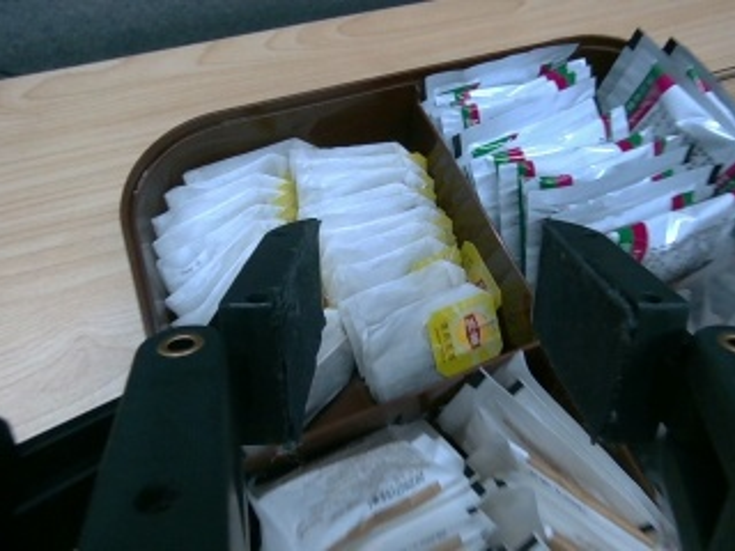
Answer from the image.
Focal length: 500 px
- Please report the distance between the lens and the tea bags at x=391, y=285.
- roughly 19.7cm
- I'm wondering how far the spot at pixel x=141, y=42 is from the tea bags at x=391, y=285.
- roughly 143.0cm
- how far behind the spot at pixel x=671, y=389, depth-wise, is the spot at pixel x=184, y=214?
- roughly 12.5cm
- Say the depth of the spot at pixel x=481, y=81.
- roughly 22.5cm
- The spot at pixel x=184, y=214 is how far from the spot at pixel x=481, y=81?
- roughly 14.2cm
